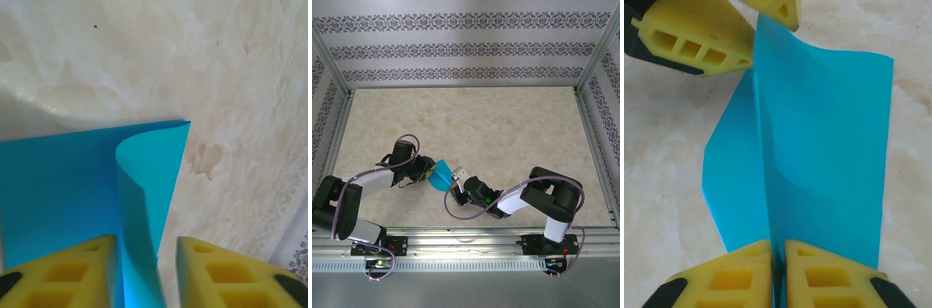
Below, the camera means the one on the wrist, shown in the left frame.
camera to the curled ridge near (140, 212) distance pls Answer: About 9.0 centimeters
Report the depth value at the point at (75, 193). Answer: About 10.5 centimeters
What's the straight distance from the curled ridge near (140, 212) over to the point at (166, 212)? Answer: About 7.9 centimeters
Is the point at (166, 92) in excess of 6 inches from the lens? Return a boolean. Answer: False
